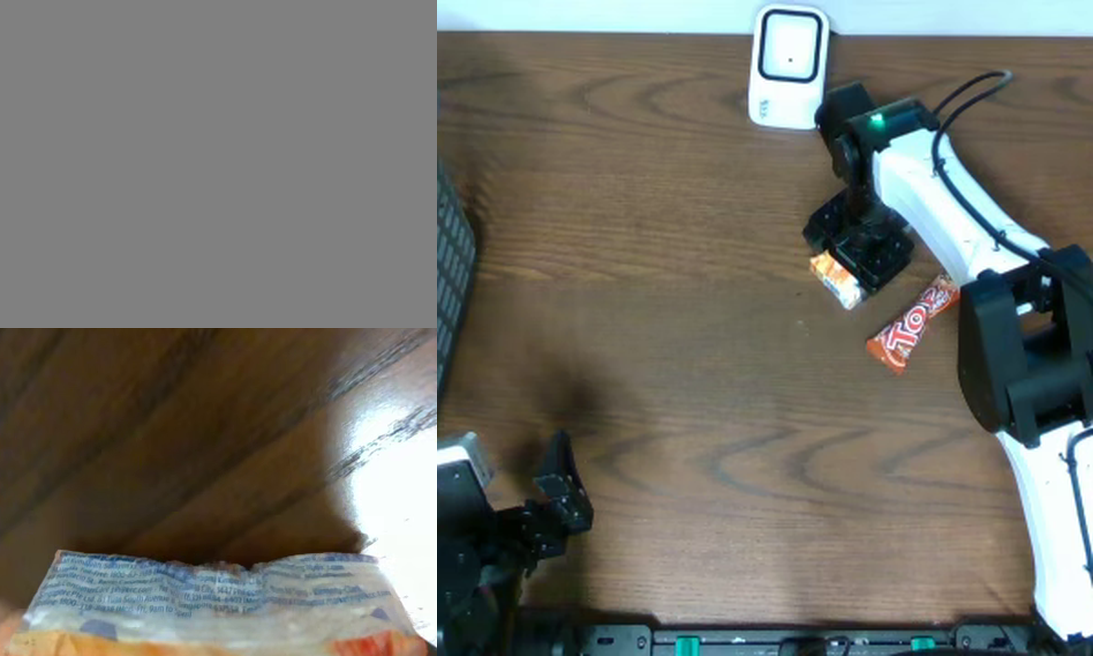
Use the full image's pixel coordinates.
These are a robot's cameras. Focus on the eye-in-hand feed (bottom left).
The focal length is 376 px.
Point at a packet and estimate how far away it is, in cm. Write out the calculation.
Location: (214, 631)
Endpoints: (23, 630), (414, 630)
Size in pixels = 414 − 23 = 391 px
Physical size ≈ 6.7 cm
Depth = focal length × physical size / size in pixels = 376 × 6.7 / 391 = 6.4 cm
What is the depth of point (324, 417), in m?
0.064
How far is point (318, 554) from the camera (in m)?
0.081
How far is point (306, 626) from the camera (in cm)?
6.4
